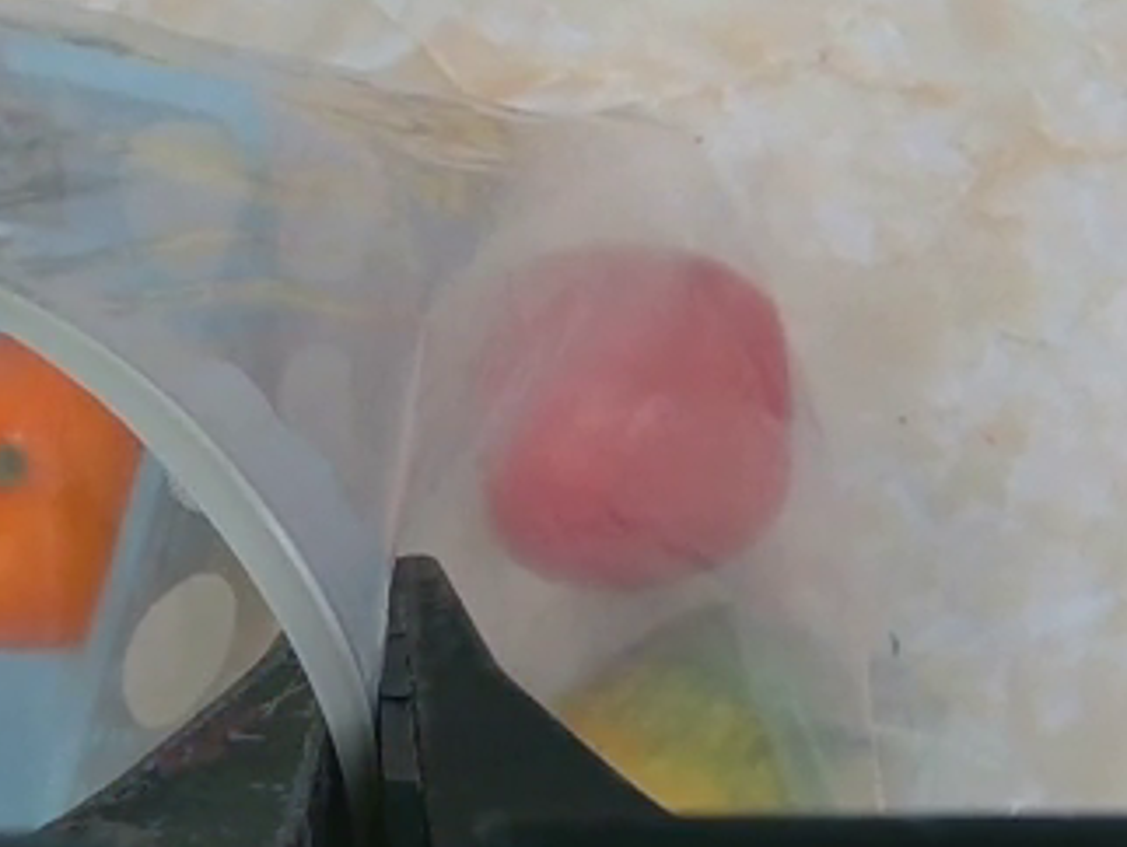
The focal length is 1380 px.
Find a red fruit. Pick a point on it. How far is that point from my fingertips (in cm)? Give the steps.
Where the fingertips would meet: pixel (385, 587), depth ≈ 14.9 cm
Red fruit: pixel (635, 362), depth ≈ 36.5 cm
Forward = object depth − fingertip depth = 36.5 − 14.9 = 21.6 cm
Right of the fingertips ≈ 6.1 cm
Down from the fingertips ≈ -3.0 cm
Distance = √(forward² + right² + down²) = √(21.6² + 6.1² + (-3.0)²) = 22.6 cm
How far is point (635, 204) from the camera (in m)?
0.382
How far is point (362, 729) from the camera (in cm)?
9.7
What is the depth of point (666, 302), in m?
0.374
